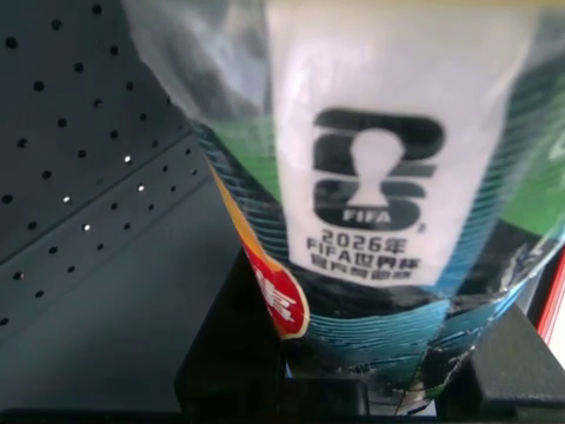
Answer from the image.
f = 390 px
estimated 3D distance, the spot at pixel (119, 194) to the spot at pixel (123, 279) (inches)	3
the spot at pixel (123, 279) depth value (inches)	13
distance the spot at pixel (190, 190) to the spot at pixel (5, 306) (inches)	6
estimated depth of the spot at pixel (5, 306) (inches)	11
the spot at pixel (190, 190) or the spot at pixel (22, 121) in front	spot at pixel (22, 121)
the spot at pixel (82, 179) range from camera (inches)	11
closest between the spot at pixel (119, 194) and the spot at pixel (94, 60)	spot at pixel (94, 60)
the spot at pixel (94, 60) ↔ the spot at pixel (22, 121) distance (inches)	2
